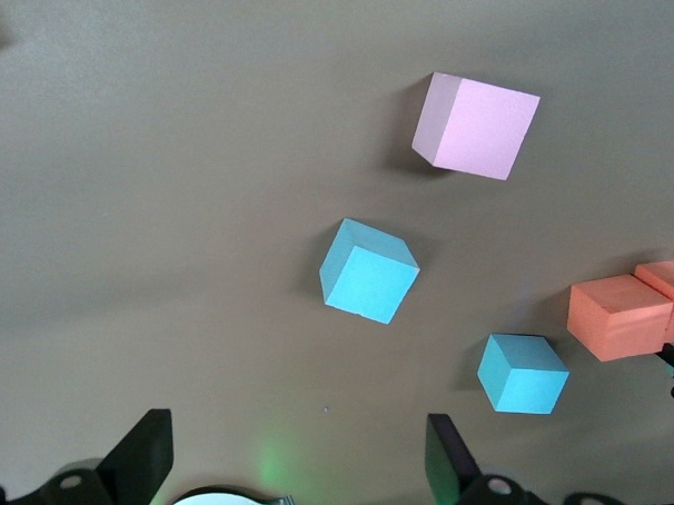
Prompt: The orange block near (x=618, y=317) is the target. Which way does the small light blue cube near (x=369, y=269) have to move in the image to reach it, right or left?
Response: right

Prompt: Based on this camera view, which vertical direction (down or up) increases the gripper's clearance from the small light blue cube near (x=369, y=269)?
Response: down

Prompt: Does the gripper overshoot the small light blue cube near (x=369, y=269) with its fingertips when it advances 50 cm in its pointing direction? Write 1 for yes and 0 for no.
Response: 1

